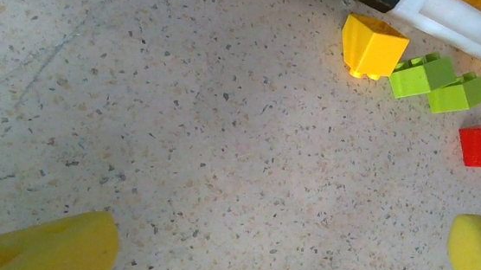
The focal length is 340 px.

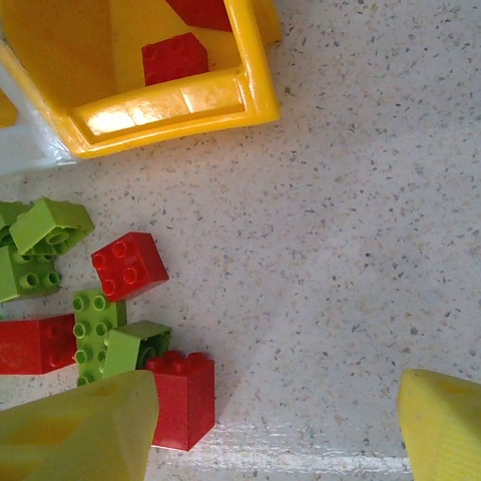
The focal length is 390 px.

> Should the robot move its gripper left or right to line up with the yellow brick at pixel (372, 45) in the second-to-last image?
Right
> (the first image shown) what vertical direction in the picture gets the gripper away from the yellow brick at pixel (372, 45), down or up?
Down
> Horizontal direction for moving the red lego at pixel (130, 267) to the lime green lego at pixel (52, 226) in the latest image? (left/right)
Left
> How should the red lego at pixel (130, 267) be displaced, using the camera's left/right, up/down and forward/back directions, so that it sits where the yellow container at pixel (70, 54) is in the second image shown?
1.1 inches to the left, 4.5 inches up, 0.4 inches back
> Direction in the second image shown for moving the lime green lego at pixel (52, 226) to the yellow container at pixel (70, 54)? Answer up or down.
Up
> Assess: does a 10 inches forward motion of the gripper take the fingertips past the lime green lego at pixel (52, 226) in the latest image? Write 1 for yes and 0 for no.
1
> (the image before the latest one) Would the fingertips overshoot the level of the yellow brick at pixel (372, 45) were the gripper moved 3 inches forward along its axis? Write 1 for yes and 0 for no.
0
